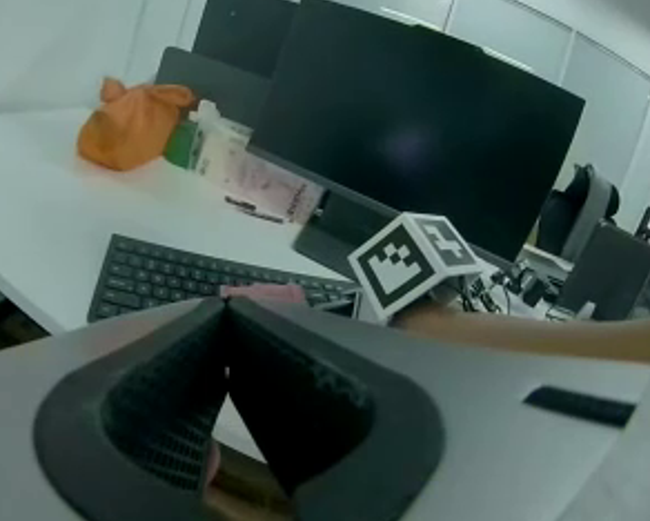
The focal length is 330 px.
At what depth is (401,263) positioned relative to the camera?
0.951ft

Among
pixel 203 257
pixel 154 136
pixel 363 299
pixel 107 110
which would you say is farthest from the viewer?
pixel 154 136

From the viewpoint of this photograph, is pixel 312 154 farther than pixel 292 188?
No

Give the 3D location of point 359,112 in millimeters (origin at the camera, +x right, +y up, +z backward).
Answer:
(69, 250, -557)

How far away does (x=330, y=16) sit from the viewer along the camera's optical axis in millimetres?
493

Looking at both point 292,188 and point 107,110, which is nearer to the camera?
point 107,110

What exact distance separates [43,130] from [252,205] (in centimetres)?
49.0

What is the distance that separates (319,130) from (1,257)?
0.524m

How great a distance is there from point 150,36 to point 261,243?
0.915 meters

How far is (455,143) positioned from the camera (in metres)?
0.558

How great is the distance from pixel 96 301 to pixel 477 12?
364.2 centimetres

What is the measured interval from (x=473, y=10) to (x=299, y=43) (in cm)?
313.5

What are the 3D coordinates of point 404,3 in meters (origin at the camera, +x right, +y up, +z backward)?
(0.883, 2.248, -2.558)

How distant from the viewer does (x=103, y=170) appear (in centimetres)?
51.2

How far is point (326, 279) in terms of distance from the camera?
1.745 feet

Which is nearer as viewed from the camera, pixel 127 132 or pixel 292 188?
pixel 127 132

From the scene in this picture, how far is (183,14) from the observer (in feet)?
3.270

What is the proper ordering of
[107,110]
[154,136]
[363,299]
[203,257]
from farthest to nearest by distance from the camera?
[154,136] → [107,110] → [203,257] → [363,299]

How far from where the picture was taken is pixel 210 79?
669 mm

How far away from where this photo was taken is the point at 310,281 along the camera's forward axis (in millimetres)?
505

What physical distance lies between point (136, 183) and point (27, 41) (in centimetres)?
45.0

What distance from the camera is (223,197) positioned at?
666 millimetres

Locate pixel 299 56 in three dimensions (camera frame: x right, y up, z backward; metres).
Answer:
(-0.030, 0.358, -0.529)
